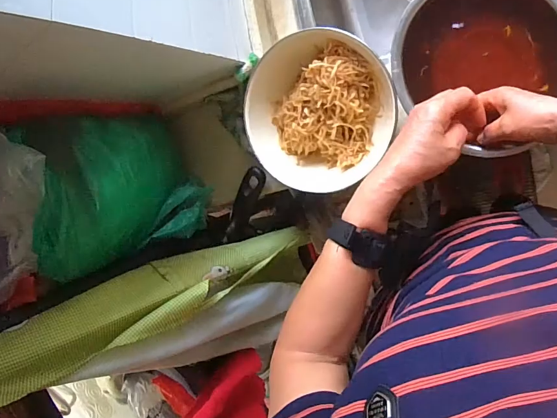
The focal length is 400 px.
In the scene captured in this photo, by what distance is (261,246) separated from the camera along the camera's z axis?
0.589m

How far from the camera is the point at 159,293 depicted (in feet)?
1.458

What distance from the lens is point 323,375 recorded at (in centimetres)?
34.1

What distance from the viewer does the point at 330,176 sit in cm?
52.1

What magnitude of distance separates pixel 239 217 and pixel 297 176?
0.177 metres

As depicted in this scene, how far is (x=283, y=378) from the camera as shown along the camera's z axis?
14.03 inches

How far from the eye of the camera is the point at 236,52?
1.650 ft

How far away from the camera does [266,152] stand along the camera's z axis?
0.531 meters

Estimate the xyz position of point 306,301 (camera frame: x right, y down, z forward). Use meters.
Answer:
(0.023, 0.089, 0.378)

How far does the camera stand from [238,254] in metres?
0.557

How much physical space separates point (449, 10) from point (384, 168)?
0.223 metres

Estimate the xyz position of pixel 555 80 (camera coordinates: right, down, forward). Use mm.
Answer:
(324, -149, 367)

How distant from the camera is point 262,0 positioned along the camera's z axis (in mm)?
551

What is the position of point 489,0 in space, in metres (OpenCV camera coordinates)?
(0.239, -0.248, 0.373)
